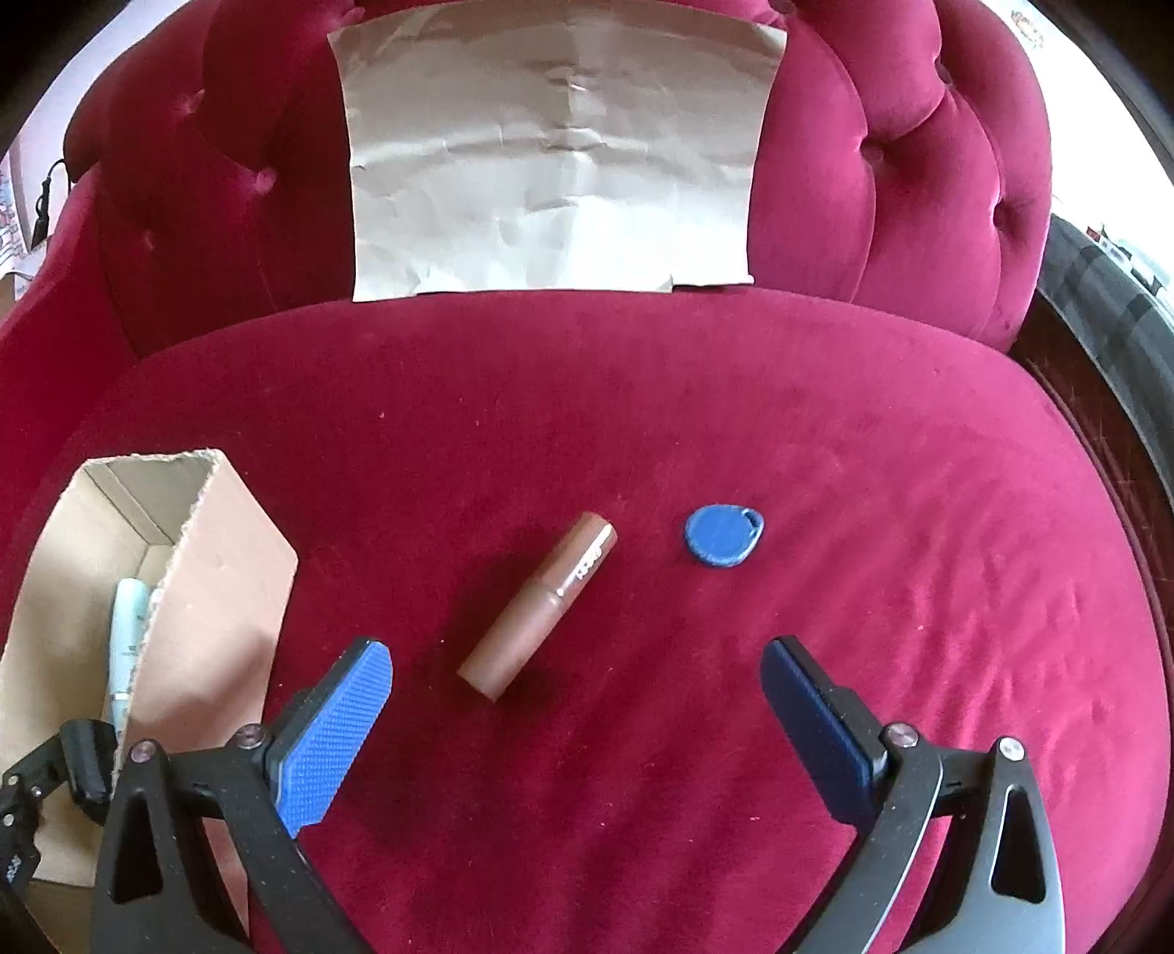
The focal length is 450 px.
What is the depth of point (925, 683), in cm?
13.4
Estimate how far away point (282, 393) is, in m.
0.24
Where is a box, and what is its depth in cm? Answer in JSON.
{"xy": [221, 588], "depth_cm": 11.3}
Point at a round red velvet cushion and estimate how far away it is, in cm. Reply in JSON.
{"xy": [808, 441], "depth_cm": 20.4}
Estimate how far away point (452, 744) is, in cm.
13.1
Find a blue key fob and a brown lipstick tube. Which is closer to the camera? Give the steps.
Blue key fob: pixel (725, 536), depth ≈ 17.0 cm
Brown lipstick tube: pixel (544, 610), depth ≈ 14.4 cm
Compare the depths: 14.4 < 17.0
Closer: brown lipstick tube
